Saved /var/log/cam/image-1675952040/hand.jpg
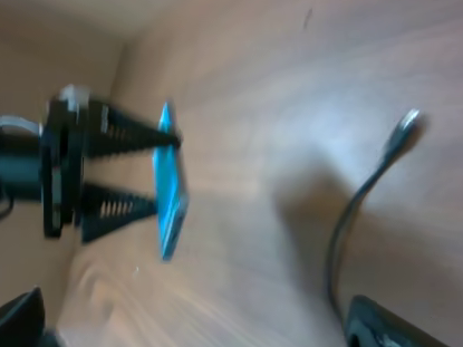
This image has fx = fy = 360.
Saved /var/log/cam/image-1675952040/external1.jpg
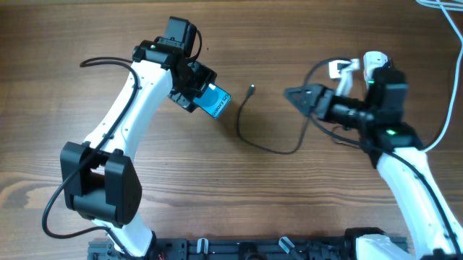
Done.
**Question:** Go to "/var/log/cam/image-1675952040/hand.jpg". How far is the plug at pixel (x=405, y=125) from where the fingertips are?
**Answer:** Distance is 25.6 cm.

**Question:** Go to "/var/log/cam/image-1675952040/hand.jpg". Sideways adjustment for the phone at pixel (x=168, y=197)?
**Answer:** I'd say 2.1 cm left.

